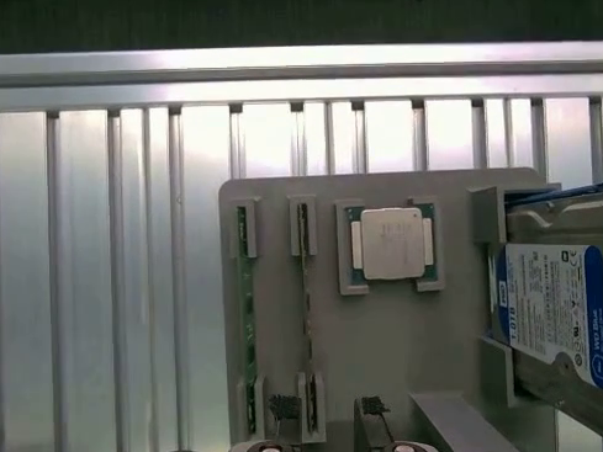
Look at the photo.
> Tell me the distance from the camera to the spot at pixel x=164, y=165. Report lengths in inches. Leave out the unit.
12.4
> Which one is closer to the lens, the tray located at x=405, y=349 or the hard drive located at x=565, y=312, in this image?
hard drive
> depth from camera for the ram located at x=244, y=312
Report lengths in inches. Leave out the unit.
11.4
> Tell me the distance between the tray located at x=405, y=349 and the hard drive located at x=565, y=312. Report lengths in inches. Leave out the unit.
4.3
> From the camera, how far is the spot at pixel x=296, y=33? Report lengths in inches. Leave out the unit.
46.3
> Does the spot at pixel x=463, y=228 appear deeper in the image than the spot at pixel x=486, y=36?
No.
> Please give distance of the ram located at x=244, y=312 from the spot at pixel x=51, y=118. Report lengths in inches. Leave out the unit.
7.2
